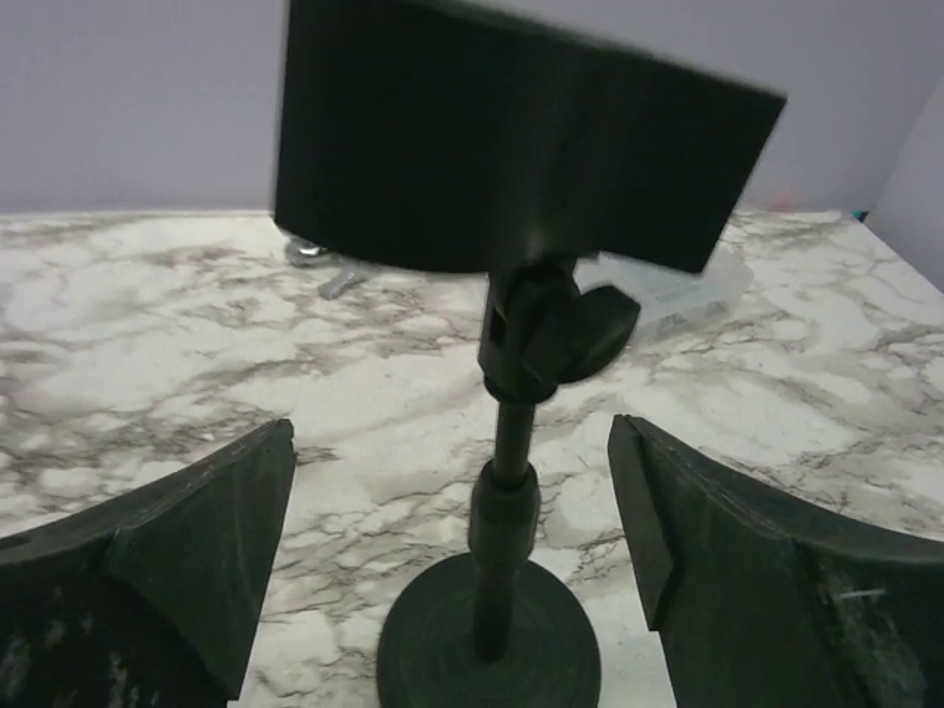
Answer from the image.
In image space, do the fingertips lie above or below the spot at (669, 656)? Above.
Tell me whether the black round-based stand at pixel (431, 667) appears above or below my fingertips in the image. Below.
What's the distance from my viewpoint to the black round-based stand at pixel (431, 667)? 27.1 cm.
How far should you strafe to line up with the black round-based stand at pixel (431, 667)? Left: 1.6 cm.
